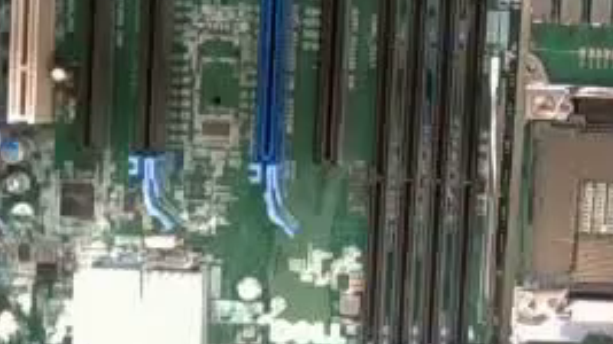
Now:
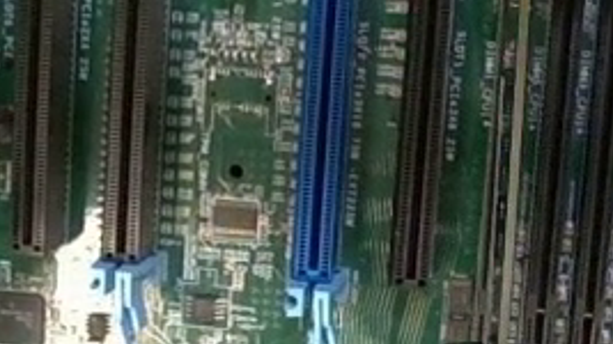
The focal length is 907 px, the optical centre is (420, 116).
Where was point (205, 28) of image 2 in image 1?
[196, 10]
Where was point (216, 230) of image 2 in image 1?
[205, 137]
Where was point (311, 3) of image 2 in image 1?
out of view
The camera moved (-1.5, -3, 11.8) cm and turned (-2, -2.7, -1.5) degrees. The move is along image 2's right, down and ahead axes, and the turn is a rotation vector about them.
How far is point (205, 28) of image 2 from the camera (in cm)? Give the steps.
In image 1: (196, 10)
Lens distortion: small
Corrected for the turn = (196, 10) rotated by (2, 2.7, 1.5) degrees = (243, -26)
Shift in y = -26 - 28 = -54 px
Pixels from centre = -26 - 116 = -142 px
Depth = (focal length * move down - pixels from centre * move ahead) / shift = (907 * (-3) - (-142) * 11.8) / (-54) = (-2721 - (-1675.6)) / (-54) = -1045.4 / (-54) = 19.4 cm
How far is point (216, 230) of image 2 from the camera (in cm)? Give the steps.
In image 1: (205, 137)
Lens distortion: small
Corrected for the turn = (205, 137) rotated by (2, 2.7, 1.5) degrees = (250, 100)
Shift in y = 100 - 230 = -130 px
Pixels from centre = 100 - 116 = -16 px
Depth = (focal length * move down - pixels from centre * move ahead) / shift = (907 * (-3) - (-16) * 11.8) / (-130) = (-2721 - (-188.8)) / (-130) = -2532.2 / (-130) = 19.5 cm
